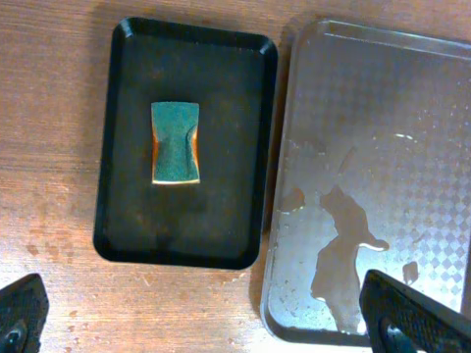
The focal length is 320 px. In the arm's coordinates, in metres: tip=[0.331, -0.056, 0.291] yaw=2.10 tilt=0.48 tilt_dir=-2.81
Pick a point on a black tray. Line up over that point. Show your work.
Black tray: pixel (180, 225)
Spot straight below the gripper: (181, 206)
Offset right in the picture ≈ -0.001 m
Offset up in the picture ≈ -0.024 m
Picture right, in the arm's axes = (cos(yaw), sin(yaw)) = (cos(2.10), sin(2.10)) = (-0.505, 0.863)
Picture up, in the arm's axes = (-sin(yaw), cos(yaw)) = (-0.863, -0.505)
Move = offset right × picture right + offset up × picture up = -0.001 × (-0.505, 0.863) + (-0.024) × (-0.863, -0.505) = (0.021, 0.011) m
Target = tip + move = (0.331, -0.056) + (0.021, 0.011) = (0.352, -0.045) m
Distance to move = √(0.021² + 0.011²) = 0.024 m
Lined up before moving (within 0.02 m)? 0.024 ≥ 0.02, so no
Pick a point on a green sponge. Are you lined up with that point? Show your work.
Green sponge: pixel (176, 114)
Spot straight below the gripper: (181, 206)
Offset right in the picture ≈ -0.007 m
Offset up in the picture ≈ 0.108 m
Picture right, in the arm's axes = (cos(yaw), sin(yaw)) = (cos(2.10), sin(2.10)) = (-0.505, 0.863)
Picture up, in the arm's axes = (-sin(yaw), cos(yaw)) = (-0.863, -0.505)
Move = offset right × picture right + offset up × picture up = -0.007 × (-0.505, 0.863) + 0.108 × (-0.863, -0.505) = (-0.090, -0.061) m
Target = tip + move = (0.331, -0.056) + (-0.090, -0.061) = (0.241, -0.117) m
Distance to move = √((-0.090)² + (-0.061)²) = 0.109 m
Lined up (within 0.02 m)? 0.109 ≥ 0.02, so no
